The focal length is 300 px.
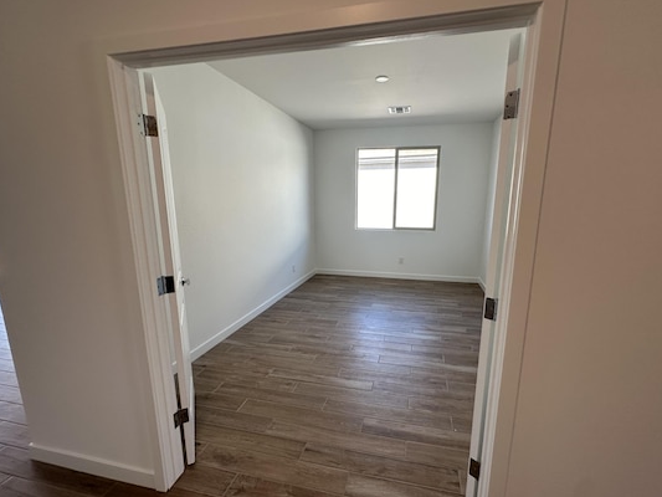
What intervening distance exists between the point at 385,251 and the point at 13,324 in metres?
4.95

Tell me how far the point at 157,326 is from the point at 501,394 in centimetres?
148

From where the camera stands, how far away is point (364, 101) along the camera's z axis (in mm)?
3909

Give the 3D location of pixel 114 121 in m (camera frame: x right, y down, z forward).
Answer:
(-0.86, -0.50, 1.29)

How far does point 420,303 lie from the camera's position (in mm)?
4373

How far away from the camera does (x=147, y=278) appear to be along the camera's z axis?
54.6 inches

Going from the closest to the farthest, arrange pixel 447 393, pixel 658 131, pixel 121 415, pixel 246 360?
pixel 658 131 < pixel 121 415 < pixel 447 393 < pixel 246 360

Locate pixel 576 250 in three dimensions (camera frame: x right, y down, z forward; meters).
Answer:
(0.77, 0.01, 0.92)

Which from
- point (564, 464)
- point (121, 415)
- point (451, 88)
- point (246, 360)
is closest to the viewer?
point (564, 464)

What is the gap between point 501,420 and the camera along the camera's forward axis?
3.45 ft

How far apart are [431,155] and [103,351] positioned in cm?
525

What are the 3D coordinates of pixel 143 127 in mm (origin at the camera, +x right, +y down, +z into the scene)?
(-791, -509, 1365)

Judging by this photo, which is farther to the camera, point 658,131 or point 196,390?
point 196,390

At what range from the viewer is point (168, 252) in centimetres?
147

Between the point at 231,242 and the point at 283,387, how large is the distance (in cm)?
169

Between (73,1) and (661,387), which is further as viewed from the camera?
(73,1)

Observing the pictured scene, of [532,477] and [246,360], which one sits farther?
[246,360]

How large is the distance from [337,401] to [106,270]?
169 centimetres

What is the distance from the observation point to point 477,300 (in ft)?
14.7

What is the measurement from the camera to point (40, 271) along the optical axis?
152 cm

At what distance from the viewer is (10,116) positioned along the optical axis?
142cm

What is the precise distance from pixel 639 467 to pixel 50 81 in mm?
2641

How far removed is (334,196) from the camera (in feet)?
19.3
